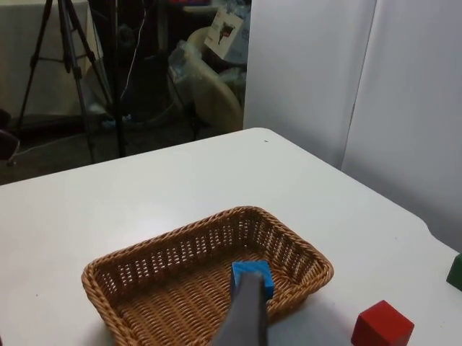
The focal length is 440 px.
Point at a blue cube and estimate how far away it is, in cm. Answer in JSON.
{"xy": [260, 267], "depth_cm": 58.7}
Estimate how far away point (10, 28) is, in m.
2.082
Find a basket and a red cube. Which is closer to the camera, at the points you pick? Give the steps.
Basket: at (157, 291), depth ≈ 61.1 cm
Red cube: at (380, 326), depth ≈ 53.3 cm
Depths: 53.3 < 61.1
Closer: red cube
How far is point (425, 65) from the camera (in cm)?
79.1
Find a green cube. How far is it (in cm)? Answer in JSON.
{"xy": [455, 277], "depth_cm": 67.0}
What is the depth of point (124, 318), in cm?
56.6
